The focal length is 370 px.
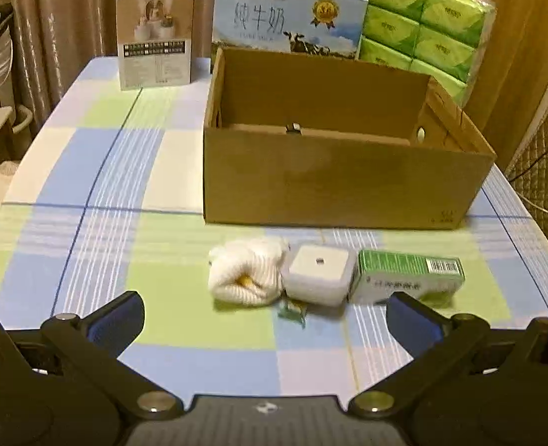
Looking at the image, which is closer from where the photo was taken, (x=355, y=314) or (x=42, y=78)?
(x=355, y=314)

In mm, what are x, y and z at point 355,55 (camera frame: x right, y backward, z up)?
(152, -626, 307)

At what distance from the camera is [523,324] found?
1.213ft

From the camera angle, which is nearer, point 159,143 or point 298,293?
point 298,293

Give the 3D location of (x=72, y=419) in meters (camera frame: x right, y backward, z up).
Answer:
(-0.034, -0.051, -0.034)

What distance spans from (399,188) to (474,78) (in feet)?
1.575

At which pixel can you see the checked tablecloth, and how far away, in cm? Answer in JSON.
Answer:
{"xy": [86, 197], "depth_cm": 42.5}

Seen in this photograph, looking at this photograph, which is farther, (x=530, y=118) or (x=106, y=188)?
(x=530, y=118)

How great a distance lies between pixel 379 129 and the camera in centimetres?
58.9

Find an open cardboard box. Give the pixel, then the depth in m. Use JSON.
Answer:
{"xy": [340, 182], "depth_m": 0.389}

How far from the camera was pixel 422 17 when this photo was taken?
0.620m

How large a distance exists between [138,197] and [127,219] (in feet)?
0.126

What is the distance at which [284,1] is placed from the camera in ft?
1.853

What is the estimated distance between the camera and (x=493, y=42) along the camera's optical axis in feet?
2.436

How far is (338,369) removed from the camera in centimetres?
32.1

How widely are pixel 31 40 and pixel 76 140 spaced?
1.195 metres

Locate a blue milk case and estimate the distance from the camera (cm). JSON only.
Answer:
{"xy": [288, 14], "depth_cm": 58.3}

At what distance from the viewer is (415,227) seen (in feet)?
1.499

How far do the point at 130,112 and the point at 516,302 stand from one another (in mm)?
635

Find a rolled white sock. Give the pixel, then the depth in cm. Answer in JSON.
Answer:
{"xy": [243, 274], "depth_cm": 33.7}

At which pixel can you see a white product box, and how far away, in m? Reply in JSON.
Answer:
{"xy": [154, 35], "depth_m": 0.548}

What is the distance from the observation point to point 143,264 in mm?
374
